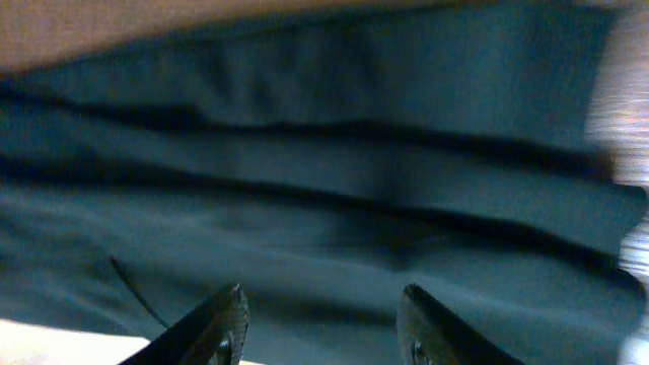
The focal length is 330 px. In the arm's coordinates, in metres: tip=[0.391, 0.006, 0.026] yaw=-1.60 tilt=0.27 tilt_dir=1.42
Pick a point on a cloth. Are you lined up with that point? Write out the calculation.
Cloth: pixel (328, 157)
Spot straight below the gripper: (344, 240)
Error right in the image ≈ -0.007 m
Error up in the image ≈ 0.032 m
Image right, in the arm's axes = (cos(yaw), sin(yaw)) = (cos(-1.60), sin(-1.60)) = (-0.029, -1.000)
Image up, in the arm's axes = (-sin(yaw), cos(yaw)) = (1.000, -0.029)
Move = error right * image right + error up * image up = -0.007 * (-0.029, -1.000) + 0.032 * (1.000, -0.029) = (0.032, 0.006) m
Goal = tip + move = (0.391, 0.006) + (0.032, 0.006) = (0.423, 0.012) m
Distance to move = sqrt(0.032^2 + 0.006^2) = 0.033 m
Lined up (within 0.02 m)? 0.033 >= 0.02, so no
